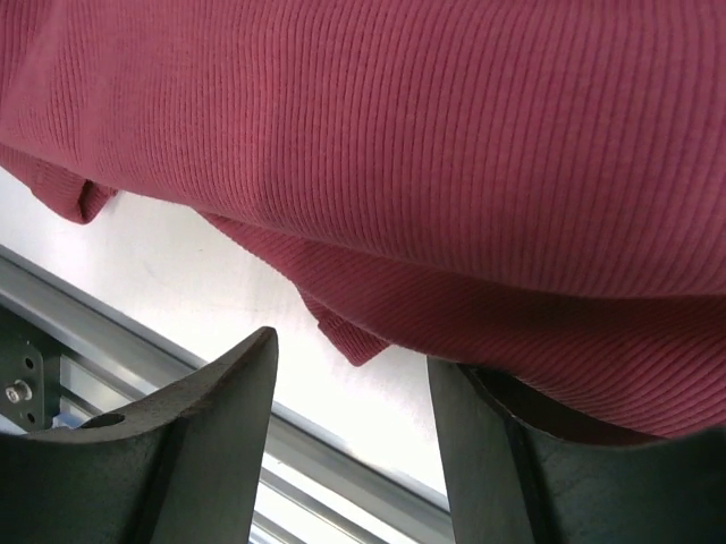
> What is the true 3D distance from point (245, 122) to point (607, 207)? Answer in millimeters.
65 mm
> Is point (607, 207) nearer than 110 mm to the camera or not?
yes
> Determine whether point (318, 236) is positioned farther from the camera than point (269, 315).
no
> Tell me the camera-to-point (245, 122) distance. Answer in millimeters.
86 mm
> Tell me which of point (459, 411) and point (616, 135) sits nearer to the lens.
point (616, 135)
